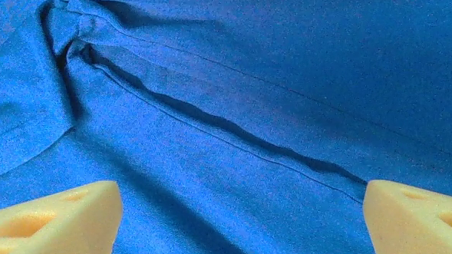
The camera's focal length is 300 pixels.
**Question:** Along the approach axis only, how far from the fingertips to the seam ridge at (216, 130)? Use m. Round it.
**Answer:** 0.08 m more.

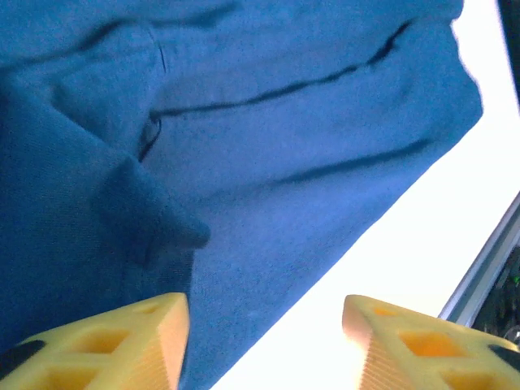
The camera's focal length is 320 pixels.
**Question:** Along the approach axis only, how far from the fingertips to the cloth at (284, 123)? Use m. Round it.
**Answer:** 0.12 m more.

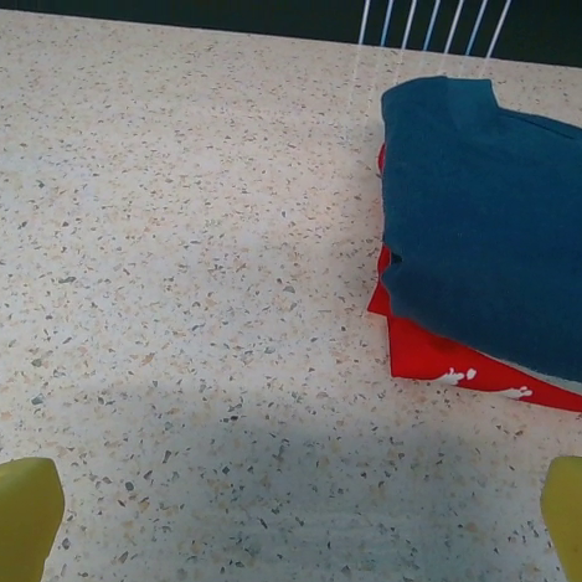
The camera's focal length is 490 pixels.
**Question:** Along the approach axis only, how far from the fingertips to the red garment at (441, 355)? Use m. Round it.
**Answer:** 0.09 m more.

